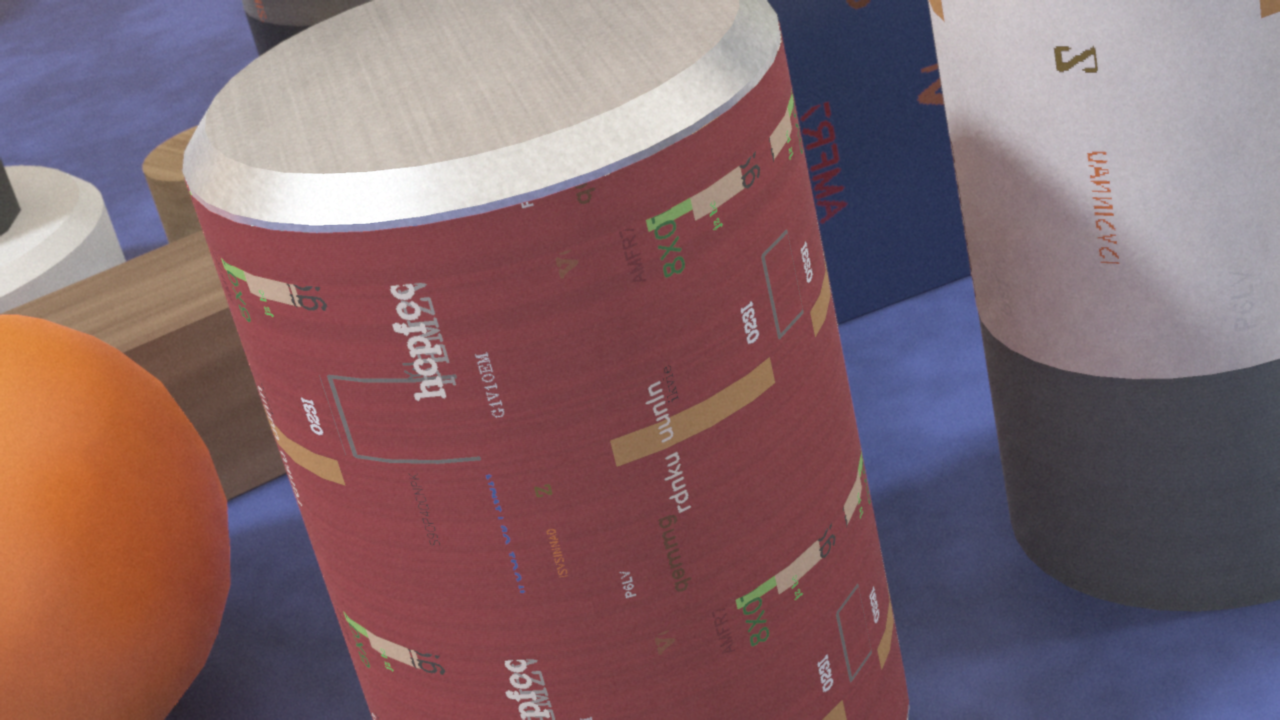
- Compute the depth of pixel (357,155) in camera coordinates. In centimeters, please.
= 23.0
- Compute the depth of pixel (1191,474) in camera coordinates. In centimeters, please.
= 29.4
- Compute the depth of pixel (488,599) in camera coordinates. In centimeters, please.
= 24.6
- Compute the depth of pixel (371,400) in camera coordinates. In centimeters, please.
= 23.6
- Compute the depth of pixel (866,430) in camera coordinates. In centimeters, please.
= 36.9
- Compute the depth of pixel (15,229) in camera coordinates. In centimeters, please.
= 44.6
